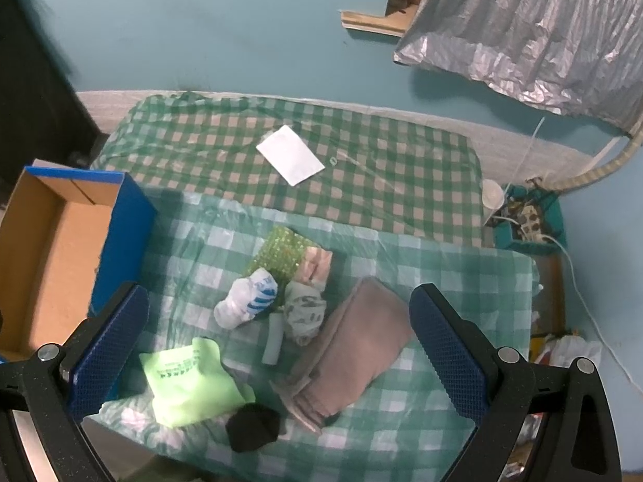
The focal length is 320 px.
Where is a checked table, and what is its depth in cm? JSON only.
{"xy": [395, 182], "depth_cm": 86.3}
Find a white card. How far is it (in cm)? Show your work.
Location: (290, 154)
Edge pixels: (275, 169), (304, 142)
Apparent size = √((304 − 275)² + (169 − 142)²) = 40 px
True size ≈ 11.7 cm
Depth = focal length × true size ÷ apparent size = 320 × 11.7 ÷ 40 = 93.6 cm
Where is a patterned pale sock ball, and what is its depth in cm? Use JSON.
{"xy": [305, 310], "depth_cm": 35.3}
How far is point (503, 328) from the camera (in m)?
0.353
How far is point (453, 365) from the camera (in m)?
0.073
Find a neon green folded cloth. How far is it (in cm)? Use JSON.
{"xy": [188, 381], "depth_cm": 33.2}
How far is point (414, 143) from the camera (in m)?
0.897
